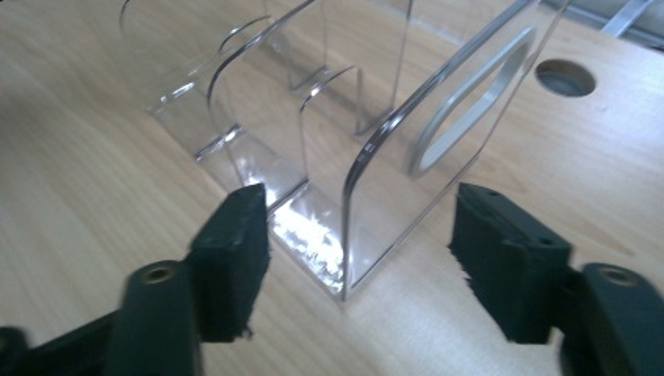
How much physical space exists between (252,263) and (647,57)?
0.407m

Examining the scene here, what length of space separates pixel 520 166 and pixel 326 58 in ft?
0.641

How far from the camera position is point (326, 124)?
0.281 m

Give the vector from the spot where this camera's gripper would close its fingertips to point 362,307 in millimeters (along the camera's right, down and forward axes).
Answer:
(10, 66, 92)

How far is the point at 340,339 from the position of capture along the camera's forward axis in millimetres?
196

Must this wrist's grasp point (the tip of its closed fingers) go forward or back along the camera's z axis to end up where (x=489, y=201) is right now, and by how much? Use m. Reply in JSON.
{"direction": "back", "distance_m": 0.025}

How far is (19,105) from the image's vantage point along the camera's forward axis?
30.8cm

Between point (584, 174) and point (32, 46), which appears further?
point (32, 46)

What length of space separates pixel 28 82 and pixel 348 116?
0.309 meters

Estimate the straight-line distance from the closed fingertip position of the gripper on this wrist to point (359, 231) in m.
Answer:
0.121

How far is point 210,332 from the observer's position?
7.1cm

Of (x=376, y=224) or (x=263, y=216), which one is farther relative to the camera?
(x=376, y=224)

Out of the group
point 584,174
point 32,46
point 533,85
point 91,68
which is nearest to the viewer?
point 584,174

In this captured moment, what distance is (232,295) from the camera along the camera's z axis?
0.227 feet

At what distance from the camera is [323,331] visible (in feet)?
0.651

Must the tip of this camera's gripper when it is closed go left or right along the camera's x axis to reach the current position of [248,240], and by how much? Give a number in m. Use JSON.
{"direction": "left", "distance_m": 0.028}

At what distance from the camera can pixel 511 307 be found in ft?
0.240

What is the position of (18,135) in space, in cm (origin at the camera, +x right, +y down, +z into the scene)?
(-26.7, -4.4, 28.8)

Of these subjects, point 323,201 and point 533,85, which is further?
point 533,85

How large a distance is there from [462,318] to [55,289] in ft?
0.839

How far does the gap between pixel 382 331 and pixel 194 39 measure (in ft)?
1.073

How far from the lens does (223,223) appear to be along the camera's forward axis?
0.077 metres

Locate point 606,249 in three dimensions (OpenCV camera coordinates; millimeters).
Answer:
(178, 40, 218)

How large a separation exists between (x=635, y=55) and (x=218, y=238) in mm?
410

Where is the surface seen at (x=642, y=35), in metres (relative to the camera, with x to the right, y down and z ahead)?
(1.201, -0.587, 1.308)

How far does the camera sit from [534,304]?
0.071m

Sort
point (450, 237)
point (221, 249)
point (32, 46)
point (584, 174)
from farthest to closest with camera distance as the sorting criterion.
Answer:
1. point (32, 46)
2. point (584, 174)
3. point (450, 237)
4. point (221, 249)
